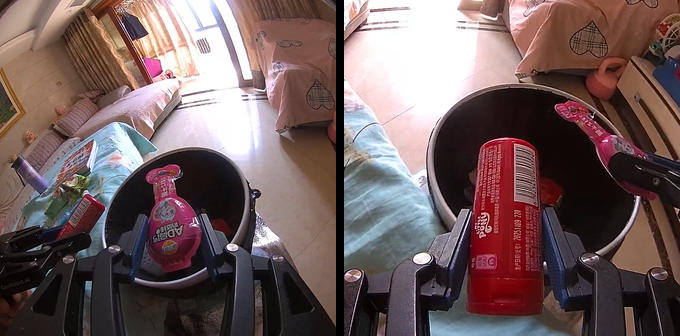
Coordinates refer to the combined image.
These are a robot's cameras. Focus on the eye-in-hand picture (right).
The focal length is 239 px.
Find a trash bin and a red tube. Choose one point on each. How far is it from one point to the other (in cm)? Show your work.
Trash bin: at (435, 147), depth ≈ 19.6 cm
Red tube: at (504, 225), depth ≈ 9.9 cm
Difference across the image ≈ 6.8 cm
Depth difference = 19.6 - 9.9 = 9.7 cm
Total distance = √(difference across the image² + depth difference²) = √(6.8² + 9.7²) = 11.8 cm
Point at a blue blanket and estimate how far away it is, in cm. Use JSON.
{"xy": [362, 202], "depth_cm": 16.8}
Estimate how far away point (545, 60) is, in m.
1.053
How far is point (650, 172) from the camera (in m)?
0.128
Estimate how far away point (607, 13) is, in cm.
91.6
